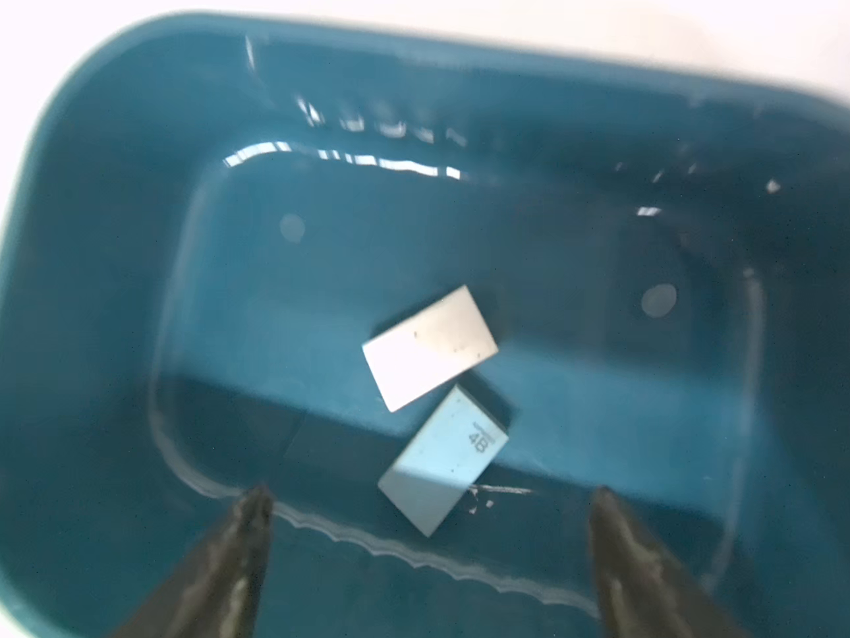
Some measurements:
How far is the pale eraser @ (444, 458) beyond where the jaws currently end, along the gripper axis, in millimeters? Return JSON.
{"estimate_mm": 47}

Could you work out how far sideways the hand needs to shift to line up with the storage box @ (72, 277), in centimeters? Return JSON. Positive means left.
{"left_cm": 11}

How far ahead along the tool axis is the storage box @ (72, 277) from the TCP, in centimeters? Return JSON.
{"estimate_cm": 6}

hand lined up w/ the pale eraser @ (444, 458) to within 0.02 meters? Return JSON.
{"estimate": false}

